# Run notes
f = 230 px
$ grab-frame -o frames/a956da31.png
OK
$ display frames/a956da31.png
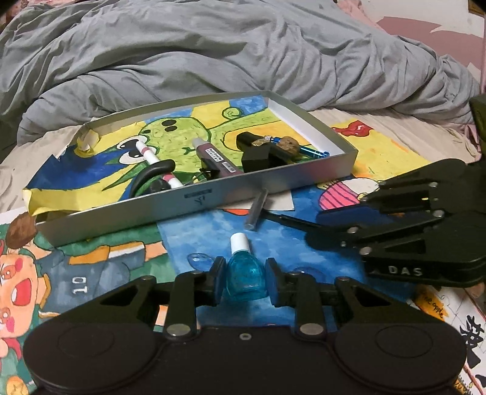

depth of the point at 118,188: 0.220 m.
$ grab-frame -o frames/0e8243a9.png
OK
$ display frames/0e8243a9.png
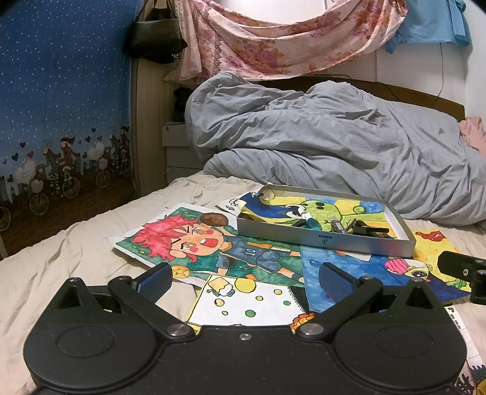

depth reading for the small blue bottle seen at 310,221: 0.446 m.
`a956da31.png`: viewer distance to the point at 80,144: 0.272 m.
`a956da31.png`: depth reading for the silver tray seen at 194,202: 0.196 m.
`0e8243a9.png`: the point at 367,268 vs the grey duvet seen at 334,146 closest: The point at 367,268.
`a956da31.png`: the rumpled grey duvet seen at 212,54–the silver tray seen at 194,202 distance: 0.355 m.
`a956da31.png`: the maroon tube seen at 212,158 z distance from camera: 0.237 m.
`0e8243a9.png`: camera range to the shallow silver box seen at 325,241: 0.383 m.
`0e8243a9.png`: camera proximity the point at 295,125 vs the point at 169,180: The point at 295,125.
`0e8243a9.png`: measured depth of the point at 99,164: 0.904 m.
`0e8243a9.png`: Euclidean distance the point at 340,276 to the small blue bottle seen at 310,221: 0.340 m.
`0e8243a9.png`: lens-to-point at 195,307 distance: 0.248 m.
